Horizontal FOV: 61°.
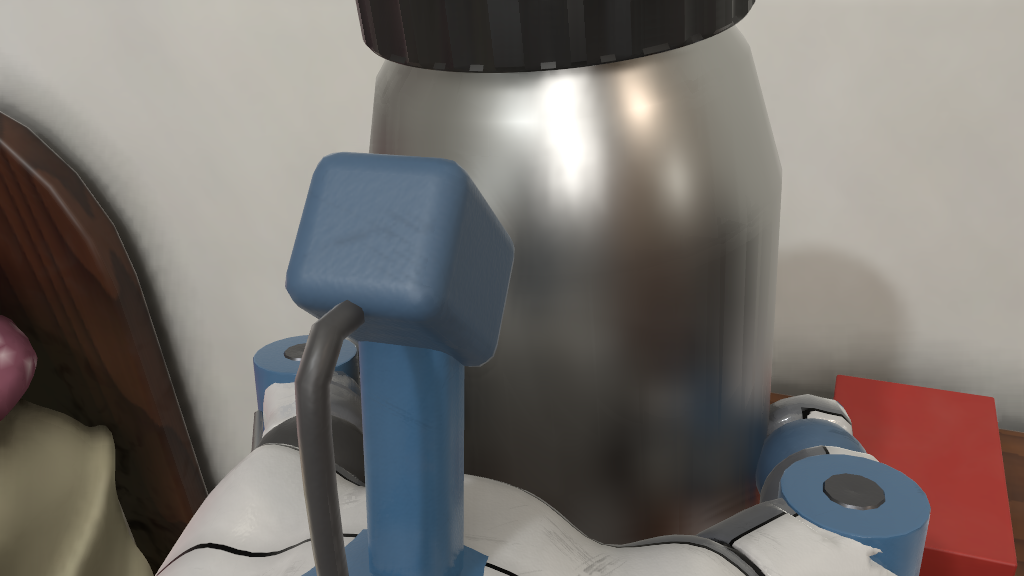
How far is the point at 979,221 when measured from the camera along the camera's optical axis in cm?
44.8

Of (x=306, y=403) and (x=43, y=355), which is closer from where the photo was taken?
(x=306, y=403)

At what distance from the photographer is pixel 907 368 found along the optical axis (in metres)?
0.50

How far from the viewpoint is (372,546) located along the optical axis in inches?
4.54

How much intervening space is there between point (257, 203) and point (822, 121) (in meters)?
0.38

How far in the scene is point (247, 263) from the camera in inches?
25.75

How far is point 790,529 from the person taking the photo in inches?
5.96

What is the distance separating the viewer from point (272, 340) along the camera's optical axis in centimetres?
68.6

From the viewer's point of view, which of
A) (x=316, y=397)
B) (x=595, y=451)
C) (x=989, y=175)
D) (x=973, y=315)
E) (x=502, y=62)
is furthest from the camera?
(x=973, y=315)

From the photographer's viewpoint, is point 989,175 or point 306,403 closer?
point 306,403

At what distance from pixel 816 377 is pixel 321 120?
349 mm

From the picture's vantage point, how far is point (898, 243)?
1.537 ft

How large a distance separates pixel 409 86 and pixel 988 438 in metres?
0.37

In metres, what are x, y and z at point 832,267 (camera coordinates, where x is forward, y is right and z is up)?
(0.489, 0.179, 0.011)

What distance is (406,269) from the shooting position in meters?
0.09

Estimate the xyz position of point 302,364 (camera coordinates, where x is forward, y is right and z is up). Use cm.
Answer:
(8.4, -2.0, -0.7)

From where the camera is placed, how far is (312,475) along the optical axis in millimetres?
87

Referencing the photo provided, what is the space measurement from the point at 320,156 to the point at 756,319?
0.46m

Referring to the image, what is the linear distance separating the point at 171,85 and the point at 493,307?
1.841 ft

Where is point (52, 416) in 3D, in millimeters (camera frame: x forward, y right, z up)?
(692, -364, -102)

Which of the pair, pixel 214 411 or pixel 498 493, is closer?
pixel 498 493

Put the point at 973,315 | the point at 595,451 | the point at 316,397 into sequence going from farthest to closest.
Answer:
1. the point at 973,315
2. the point at 595,451
3. the point at 316,397

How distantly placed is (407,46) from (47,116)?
0.61 metres
